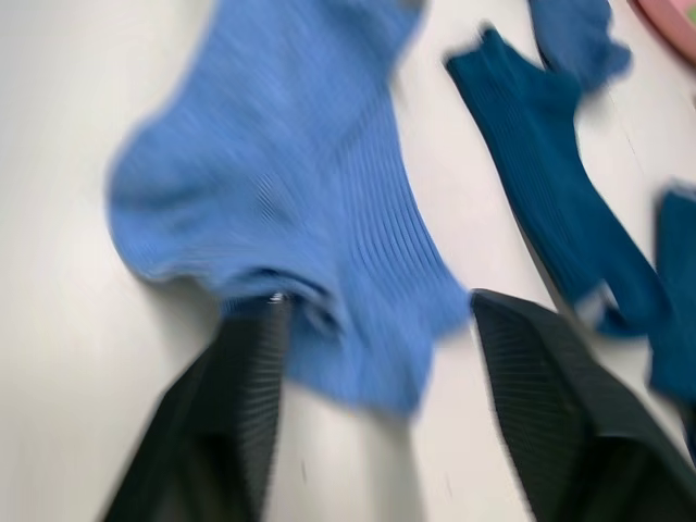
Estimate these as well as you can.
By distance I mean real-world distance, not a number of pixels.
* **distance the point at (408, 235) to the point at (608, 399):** 0.113 m.
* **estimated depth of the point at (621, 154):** 0.304 m.
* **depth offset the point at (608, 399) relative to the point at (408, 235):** -0.108 m.
